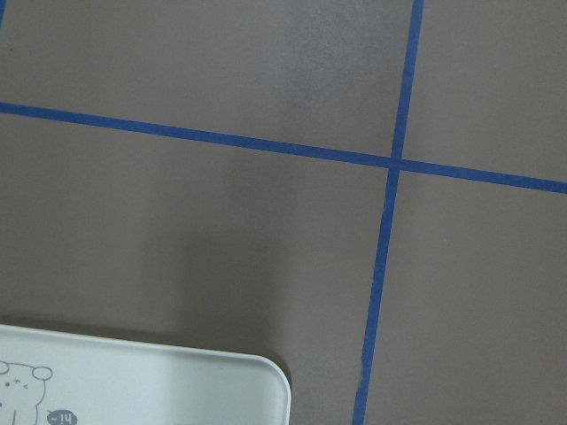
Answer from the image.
How far is the point at (208, 193) from where the picture was taken?
1. 7.7 inches
2. 4.0 inches
3. 15.0 inches
Answer: 3.
At what distance from the camera does the point at (290, 99) appear?
1. 21.4 inches
2. 7.5 inches
3. 10.6 inches
4. 15.1 inches
Answer: 4.
From this vantage point, how far off is the point at (541, 29)?
1. 23.2 inches
2. 14.9 inches
Answer: 2.
Is the point at (552, 223) more than 26 inches from where the picture was taken?
1. No
2. Yes
Answer: 1.
The point at (299, 289) closer than 6.6 inches to the lens?
1. Yes
2. No
Answer: 2.
Estimate the camera's range to the point at (454, 294).
1. 42.7 inches
2. 25.0 inches
3. 14.6 inches
4. 8.6 inches
Answer: 3.
i need the depth for the point at (506, 405)
1. 10.1 inches
2. 14.4 inches
3. 20.6 inches
4. 7.1 inches
Answer: 2.
Distance of the point at (208, 193) relative to the point at (541, 29)?
1. 13.6 inches
2. 6.7 inches
Answer: 1.
